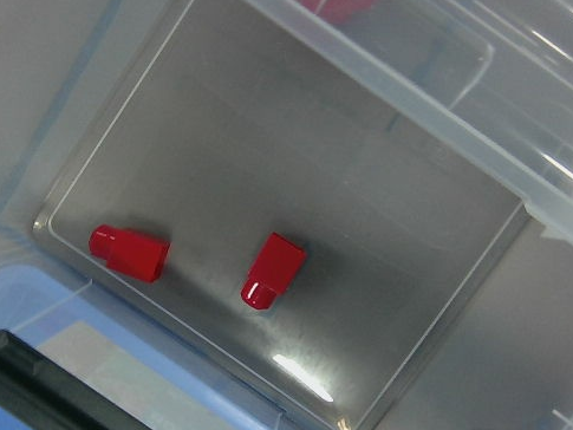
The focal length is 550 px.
The z-distance from the camera to point (7, 293) is 350 mm.
For point (44, 398) versus point (370, 393), closer to the camera is point (44, 398).
Point (533, 389) sits 443 mm from the camera.
Measured point to point, point (304, 388) and point (533, 389) are 184 mm apart.
